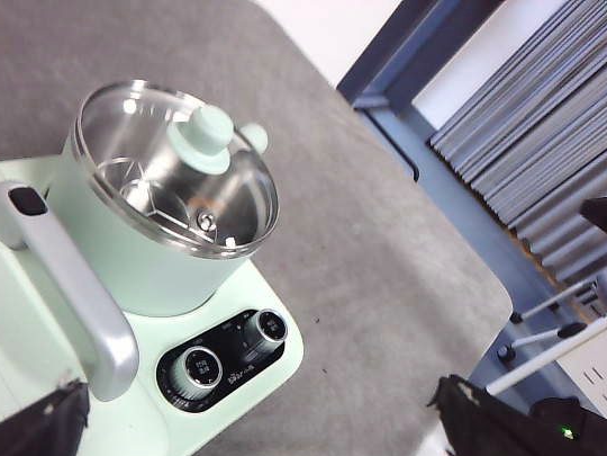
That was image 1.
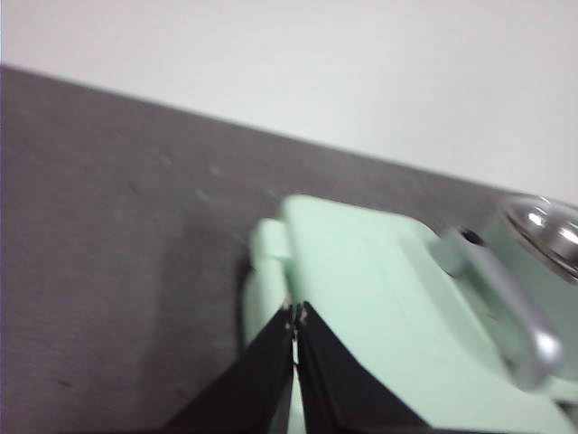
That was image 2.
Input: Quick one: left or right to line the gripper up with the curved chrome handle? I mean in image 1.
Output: Left
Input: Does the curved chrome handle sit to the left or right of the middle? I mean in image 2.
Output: Right
